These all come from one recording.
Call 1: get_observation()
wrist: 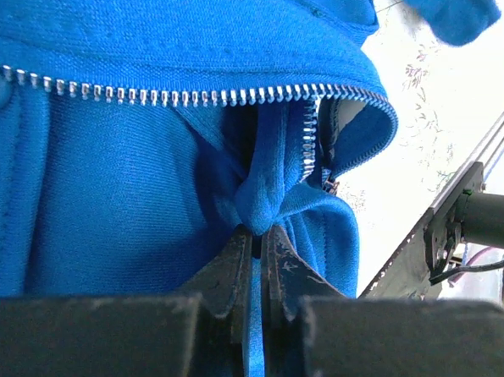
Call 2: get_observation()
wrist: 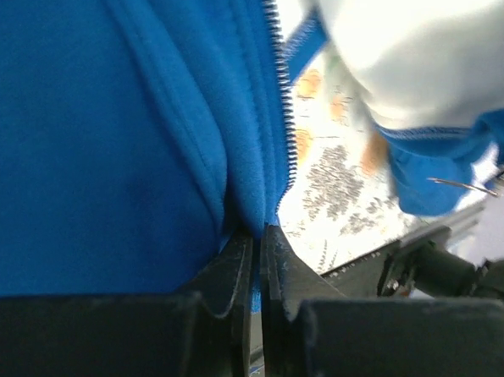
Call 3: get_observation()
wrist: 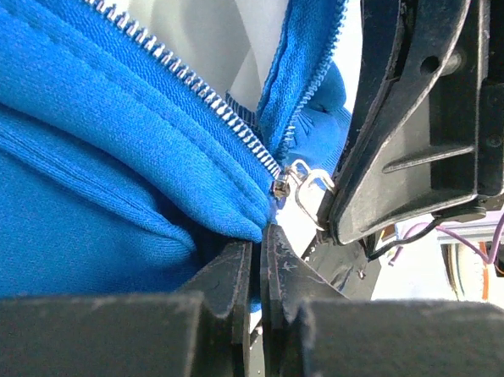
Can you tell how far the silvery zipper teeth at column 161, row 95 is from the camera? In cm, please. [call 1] 9.6 centimeters
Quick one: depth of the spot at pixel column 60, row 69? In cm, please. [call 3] 9.0 centimeters
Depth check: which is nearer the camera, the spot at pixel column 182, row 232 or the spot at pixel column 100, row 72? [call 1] the spot at pixel column 100, row 72
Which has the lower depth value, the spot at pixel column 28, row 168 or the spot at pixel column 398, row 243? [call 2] the spot at pixel column 28, row 168
